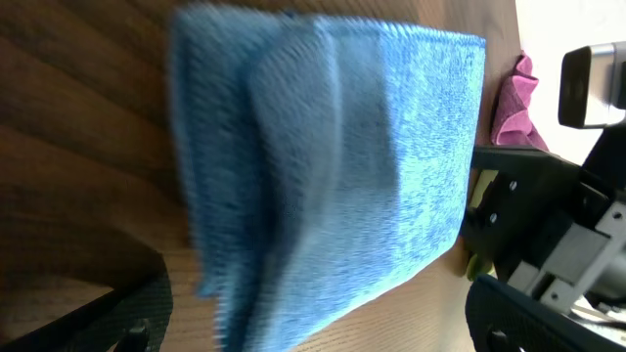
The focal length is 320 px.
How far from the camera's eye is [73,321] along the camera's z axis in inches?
2.47

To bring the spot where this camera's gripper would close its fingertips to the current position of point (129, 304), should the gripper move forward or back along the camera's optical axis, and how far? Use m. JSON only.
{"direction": "back", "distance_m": 0.020}

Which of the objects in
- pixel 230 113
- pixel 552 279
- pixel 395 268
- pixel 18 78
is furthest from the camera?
pixel 552 279

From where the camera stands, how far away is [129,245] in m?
0.088

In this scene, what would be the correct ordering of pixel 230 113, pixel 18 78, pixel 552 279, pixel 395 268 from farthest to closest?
pixel 552 279 > pixel 395 268 > pixel 230 113 > pixel 18 78

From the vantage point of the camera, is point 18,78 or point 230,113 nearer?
point 18,78

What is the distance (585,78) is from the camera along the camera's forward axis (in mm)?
161

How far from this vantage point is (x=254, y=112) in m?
0.088

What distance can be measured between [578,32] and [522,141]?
0.188 m

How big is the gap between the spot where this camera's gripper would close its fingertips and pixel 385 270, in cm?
4.6

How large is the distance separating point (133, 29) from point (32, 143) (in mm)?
36

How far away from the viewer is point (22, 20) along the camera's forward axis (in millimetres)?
64

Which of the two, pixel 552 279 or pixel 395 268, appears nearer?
pixel 395 268

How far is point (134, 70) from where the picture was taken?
82 millimetres

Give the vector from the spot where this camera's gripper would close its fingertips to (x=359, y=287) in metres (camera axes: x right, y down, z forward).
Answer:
(0.018, 0.009, 0.027)

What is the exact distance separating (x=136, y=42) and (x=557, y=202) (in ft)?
0.654

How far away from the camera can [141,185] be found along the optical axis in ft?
0.289

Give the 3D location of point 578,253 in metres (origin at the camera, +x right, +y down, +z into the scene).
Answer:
(0.125, 0.037, 0.150)

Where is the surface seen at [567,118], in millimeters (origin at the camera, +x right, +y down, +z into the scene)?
(140, -32, 174)

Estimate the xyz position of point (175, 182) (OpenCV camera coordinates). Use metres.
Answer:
(-0.042, 0.002, 0.096)

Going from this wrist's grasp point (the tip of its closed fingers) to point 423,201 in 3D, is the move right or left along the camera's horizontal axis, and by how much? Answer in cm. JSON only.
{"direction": "right", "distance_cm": 4.8}

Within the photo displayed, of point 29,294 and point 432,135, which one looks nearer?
point 29,294

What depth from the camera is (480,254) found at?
0.184m

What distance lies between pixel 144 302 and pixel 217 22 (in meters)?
0.076

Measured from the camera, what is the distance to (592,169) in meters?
0.166

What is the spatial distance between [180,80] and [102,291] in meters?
0.061

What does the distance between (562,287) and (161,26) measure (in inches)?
7.90
